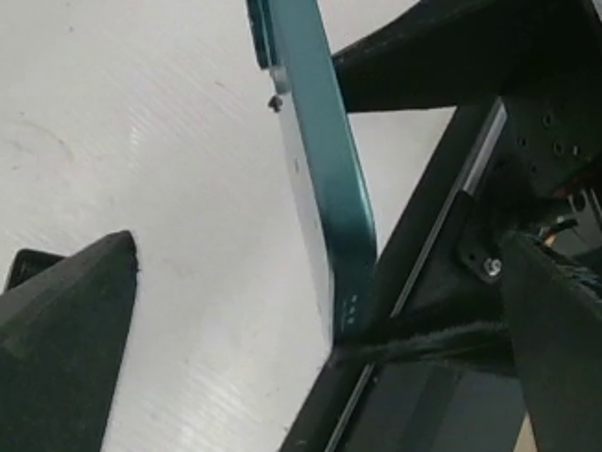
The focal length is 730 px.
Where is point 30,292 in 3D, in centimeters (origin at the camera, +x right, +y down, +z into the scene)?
(-4.1, 1.0, 11.1)

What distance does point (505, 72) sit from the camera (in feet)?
0.746

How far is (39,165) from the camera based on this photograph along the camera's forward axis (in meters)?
0.413

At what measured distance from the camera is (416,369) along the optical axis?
0.512 m

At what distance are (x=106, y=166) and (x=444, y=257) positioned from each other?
0.260 m

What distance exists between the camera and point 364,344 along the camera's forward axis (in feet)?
0.602

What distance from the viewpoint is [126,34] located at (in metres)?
0.461

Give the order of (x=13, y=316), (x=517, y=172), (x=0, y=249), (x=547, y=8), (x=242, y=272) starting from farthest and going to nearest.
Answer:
(x=517, y=172), (x=242, y=272), (x=0, y=249), (x=547, y=8), (x=13, y=316)

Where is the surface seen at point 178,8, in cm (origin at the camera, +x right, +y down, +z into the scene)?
(-8.4, -14.8, 48.6)

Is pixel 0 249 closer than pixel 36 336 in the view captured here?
No

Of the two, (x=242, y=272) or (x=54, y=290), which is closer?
(x=54, y=290)

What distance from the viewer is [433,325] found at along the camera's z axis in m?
0.180

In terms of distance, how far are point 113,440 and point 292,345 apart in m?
0.124

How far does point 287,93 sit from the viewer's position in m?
0.121

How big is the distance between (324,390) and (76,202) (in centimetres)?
19.4

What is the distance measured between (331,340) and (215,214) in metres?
0.287

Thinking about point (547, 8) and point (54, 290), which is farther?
point (547, 8)

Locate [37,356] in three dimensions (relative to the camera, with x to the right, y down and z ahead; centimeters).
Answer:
(-3.6, 1.8, 10.1)

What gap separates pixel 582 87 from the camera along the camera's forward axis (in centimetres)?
20.7

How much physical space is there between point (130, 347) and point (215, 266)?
0.237 feet

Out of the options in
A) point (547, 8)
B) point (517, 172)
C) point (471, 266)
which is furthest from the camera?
point (517, 172)

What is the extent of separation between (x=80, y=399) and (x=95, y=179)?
326mm

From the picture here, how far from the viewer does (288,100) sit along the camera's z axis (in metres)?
0.121
